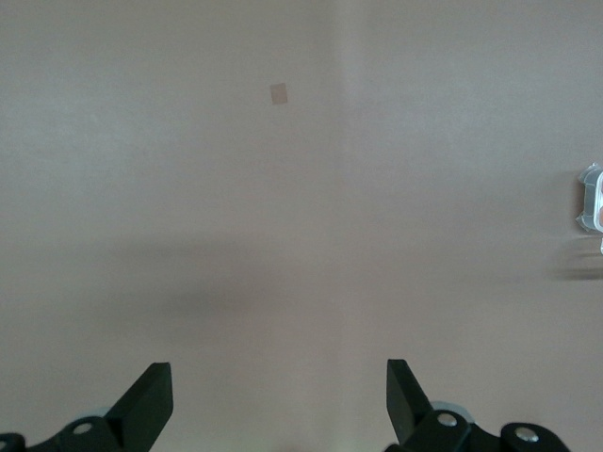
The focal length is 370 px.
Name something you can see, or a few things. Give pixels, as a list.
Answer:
- box (593, 198)

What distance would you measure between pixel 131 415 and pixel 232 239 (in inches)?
19.10

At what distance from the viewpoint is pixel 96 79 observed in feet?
1.824

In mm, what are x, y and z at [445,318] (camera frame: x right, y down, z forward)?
(235, 148, 607)

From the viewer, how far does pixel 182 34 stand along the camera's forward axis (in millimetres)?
541

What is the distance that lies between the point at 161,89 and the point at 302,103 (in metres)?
0.218

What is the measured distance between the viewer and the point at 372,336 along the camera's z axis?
0.616 meters

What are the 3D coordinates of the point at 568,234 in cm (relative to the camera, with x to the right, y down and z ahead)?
(42.1, 0.6, 57.6)

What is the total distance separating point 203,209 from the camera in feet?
1.926

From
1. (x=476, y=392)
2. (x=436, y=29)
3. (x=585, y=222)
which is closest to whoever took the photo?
(x=436, y=29)

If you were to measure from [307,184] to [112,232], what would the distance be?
330mm

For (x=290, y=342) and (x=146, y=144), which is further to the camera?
(x=290, y=342)

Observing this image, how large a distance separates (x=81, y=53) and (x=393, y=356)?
27.29 inches

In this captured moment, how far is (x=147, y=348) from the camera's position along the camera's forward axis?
63.3 centimetres

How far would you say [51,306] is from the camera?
2.048 ft

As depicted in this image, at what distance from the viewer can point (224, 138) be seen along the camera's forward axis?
1.858ft

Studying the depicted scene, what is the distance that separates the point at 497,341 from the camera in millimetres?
611

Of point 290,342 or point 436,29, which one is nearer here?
point 436,29
